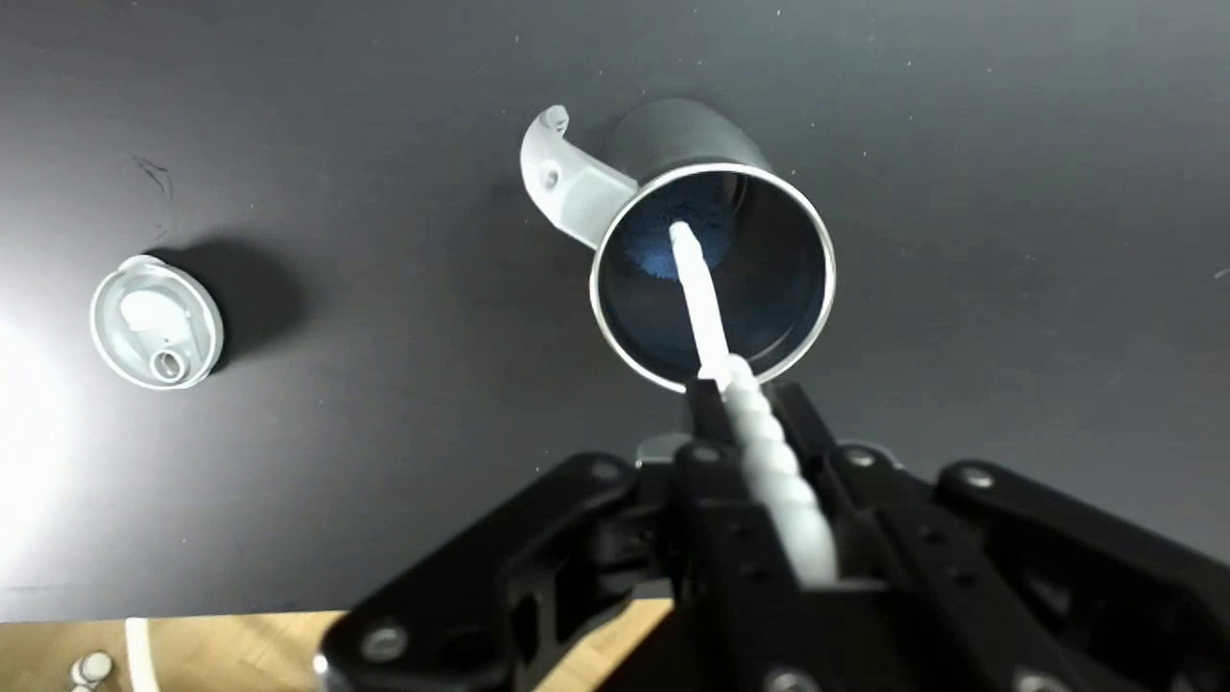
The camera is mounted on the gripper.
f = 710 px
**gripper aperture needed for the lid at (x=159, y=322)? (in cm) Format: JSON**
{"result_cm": 9.4}

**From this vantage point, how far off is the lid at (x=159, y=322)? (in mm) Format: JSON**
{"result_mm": 489}

